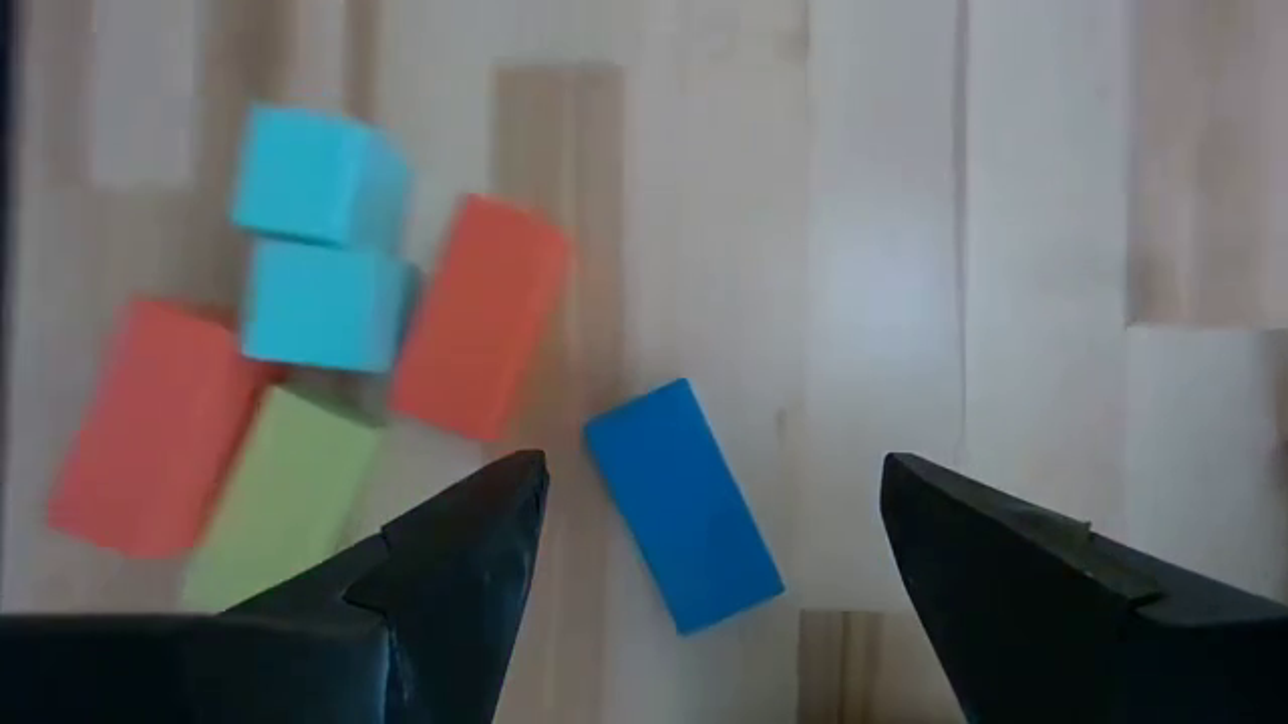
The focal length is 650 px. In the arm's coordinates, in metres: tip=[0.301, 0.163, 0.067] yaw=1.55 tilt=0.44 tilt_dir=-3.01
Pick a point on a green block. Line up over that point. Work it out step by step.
Green block: at (306, 459)
Going straight down, the gripper lands at: (710, 454)
Error right in the picture ≈ -0.104 m
Error up in the picture ≈ -0.002 m
Picture right, in the arm's axes = (cos(yaw), sin(yaw)) = (cos(1.55), sin(1.55)) = (0.021, 1.000)
Picture up, in the arm's axes = (-sin(yaw), cos(yaw)) = (-1.000, 0.021)
Move = error right × picture right + error up × picture up = -0.104 × (0.021, 1.000) + (-0.002) × (-1.000, 0.021) = (0.000, -0.104) m
Target = tip + move = (0.301, 0.163) + (0.000, -0.104) = (0.301, 0.059) m
Distance to move = √(0.000² + (-0.104)²) = 0.104 m
Lined up before the move (within 0.02 m)? 0.104 ≥ 0.02, so no
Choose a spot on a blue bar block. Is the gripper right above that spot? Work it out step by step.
Blue bar block: at (651, 441)
Going straight down, the gripper lands at: (710, 454)
Error right in the picture ≈ -0.015 m
Error up in the picture ≈ 0.004 m
Picture right, in the arm's axes = (cos(yaw), sin(yaw)) = (cos(1.55), sin(1.55)) = (0.021, 1.000)
Picture up, in the arm's axes = (-sin(yaw), cos(yaw)) = (-1.000, 0.021)
Move = error right × picture right + error up × picture up = -0.015 × (0.021, 1.000) + 0.004 × (-1.000, 0.021) = (-0.004, -0.015) m
Target = tip + move = (0.301, 0.163) + (-0.004, -0.015) = (0.297, 0.148) m
Distance to move = √((-0.004)² + (-0.015)²) = 0.016 m
Lined up (within 0.02 m)? 0.016 < 0.02, so yes
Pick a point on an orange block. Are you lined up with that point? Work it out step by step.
Orange block: at (182, 385)
Going straight down, the gripper lands at: (710, 454)
Error right in the picture ≈ -0.127 m
Error up in the picture ≈ 0.017 m
Picture right, in the arm's axes = (cos(yaw), sin(yaw)) = (cos(1.55), sin(1.55)) = (0.021, 1.000)
Picture up, in the arm's axes = (-sin(yaw), cos(yaw)) = (-1.000, 0.021)
Move = error right × picture right + error up × picture up = -0.127 × (0.021, 1.000) + 0.017 × (-1.000, 0.021) = (-0.020, -0.127) m
Target = tip + move = (0.301, 0.163) + (-0.020, -0.127) = (0.281, 0.036) m
Distance to move = √((-0.020)² + (-0.127)²) = 0.129 m
Lined up (within 0.02 m)? 0.129 ≥ 0.02, so no
